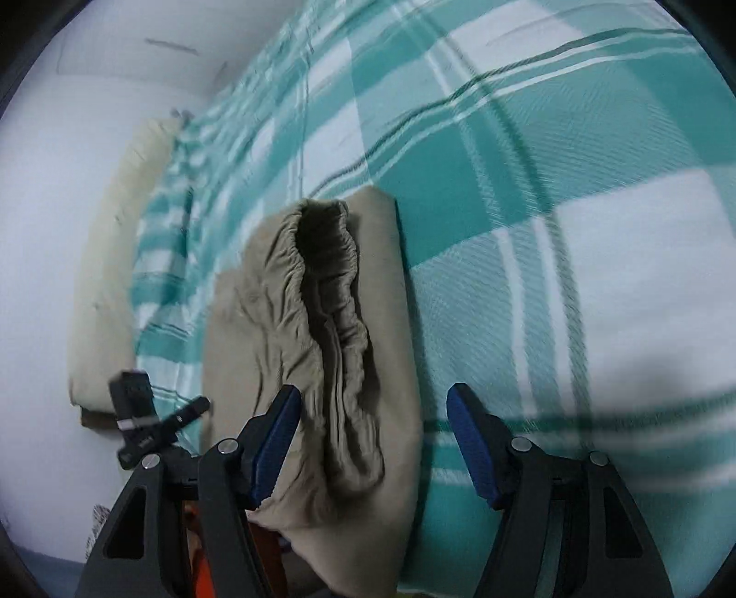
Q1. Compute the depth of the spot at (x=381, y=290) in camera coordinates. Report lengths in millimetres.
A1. It's about 131 millimetres away.

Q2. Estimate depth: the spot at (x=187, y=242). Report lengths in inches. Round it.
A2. Somewhere near 29 inches.

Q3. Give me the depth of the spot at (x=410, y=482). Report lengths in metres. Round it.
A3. It's roughly 0.11 metres from the lens.

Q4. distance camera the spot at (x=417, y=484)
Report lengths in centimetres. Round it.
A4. It's roughly 11 centimetres from the lens.

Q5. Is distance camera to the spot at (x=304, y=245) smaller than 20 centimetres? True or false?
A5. true

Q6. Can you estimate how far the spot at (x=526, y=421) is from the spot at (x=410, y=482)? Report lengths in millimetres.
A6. Looks like 56 millimetres.

